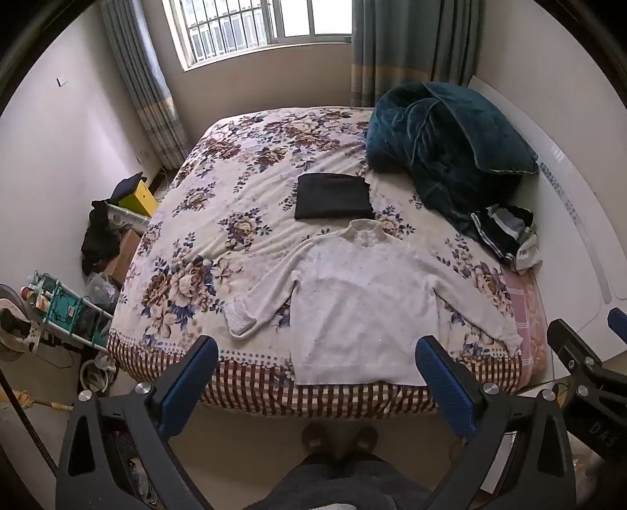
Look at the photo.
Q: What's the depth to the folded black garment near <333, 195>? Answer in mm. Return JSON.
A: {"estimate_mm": 883}
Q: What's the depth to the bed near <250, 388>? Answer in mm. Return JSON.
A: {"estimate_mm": 611}
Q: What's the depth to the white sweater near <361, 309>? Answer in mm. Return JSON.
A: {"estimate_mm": 704}
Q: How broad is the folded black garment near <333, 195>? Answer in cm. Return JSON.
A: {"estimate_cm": 28.5}
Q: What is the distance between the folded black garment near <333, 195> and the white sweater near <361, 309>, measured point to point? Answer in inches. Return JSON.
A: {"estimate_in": 17.5}
